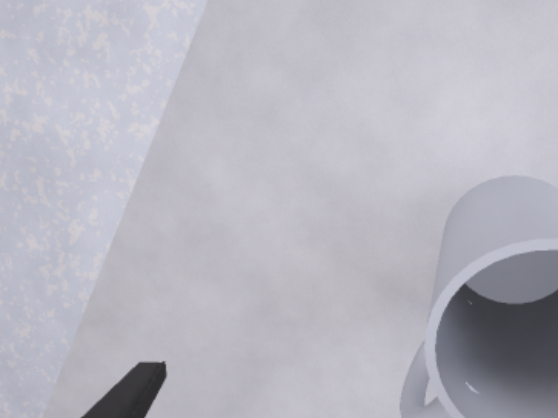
Prompt: The spot at column 394, row 217 is how far from the camera? [cm] No need to be exact. Answer in a sentence.
Response: It's roughly 23cm from the lens.

Prompt: Estimate how far from the lens the mug at column 541, row 328 is. [cm] No need to be exact. Tell me briefly.
Response: Looks like 19cm.

Prompt: Give me the direct distance from the mug at column 541, row 328 to the spot at column 103, row 114. [cm] No need to be exact. Tell me briefly.
Response: Just about 26cm.

Prompt: Estimate the true distance between the spot at column 199, row 352 and the spot at column 148, row 258. [cm] No need to be exact. Tell me briefly.
Response: Roughly 7cm in a straight line.

Prompt: From the camera's point of view, is the spot at column 217, row 22 or the spot at column 199, row 352 farther away? Tell me briefly.
Response: the spot at column 199, row 352

Prompt: What depth would a depth sensor at the camera report for the spot at column 240, row 397? [cm] No need to be exact. Tell me briefly.
Response: 30cm.

